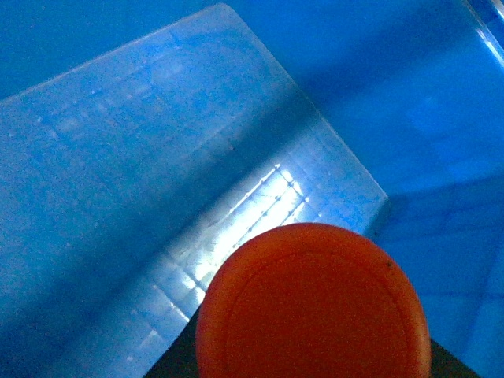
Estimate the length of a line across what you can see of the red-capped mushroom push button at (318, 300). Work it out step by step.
Physical size ≈ 4.5 cm
Opposite edges: (203, 300), (419, 300)
Apparent size = 419 − 203 = 216 px
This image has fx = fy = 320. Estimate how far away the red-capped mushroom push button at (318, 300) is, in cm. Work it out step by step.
Distance from the camera = focal length × physical size / apparent size = 320 × 4.5 / 216 = 6.7 cm
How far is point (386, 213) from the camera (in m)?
0.350
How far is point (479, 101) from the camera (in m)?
0.246
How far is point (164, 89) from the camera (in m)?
0.275
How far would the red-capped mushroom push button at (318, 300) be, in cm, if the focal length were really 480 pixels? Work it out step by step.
Distance from the camera = focal length × physical size / apparent size = 480 × 4.5 / 216 = 10.0 cm
